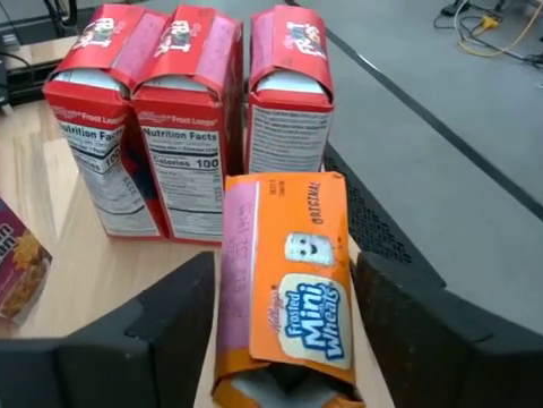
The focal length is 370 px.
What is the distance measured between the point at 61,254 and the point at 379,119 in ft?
6.254

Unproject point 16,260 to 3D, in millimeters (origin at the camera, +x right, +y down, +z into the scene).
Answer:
(-240, 53, 327)

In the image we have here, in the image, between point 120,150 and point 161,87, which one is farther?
point 120,150

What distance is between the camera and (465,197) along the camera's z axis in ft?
5.297

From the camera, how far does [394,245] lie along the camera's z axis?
2.469ft

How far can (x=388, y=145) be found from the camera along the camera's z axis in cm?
181.5

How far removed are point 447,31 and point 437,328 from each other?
9.944ft

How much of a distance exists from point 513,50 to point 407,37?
0.664 metres

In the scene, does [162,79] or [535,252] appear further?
[535,252]

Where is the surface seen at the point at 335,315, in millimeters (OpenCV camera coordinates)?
(16, 28, 91)

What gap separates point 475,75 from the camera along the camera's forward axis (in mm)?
2243

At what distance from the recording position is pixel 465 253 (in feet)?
4.694

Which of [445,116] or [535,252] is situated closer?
[535,252]

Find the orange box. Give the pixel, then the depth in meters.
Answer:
[282, 278], 0.094 meters

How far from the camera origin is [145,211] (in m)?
0.216

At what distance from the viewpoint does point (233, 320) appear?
0.300 ft

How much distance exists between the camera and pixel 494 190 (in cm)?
165.1

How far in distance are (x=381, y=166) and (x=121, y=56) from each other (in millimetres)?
1666
